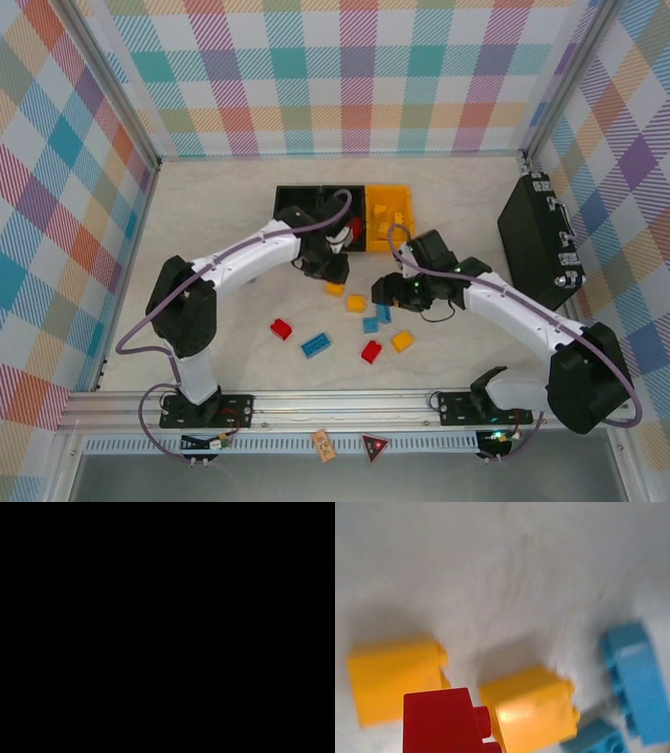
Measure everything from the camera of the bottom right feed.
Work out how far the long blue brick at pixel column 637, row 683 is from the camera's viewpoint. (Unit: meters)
Close to 0.177 m.
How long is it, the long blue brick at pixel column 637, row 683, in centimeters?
It's about 6.9 cm long.
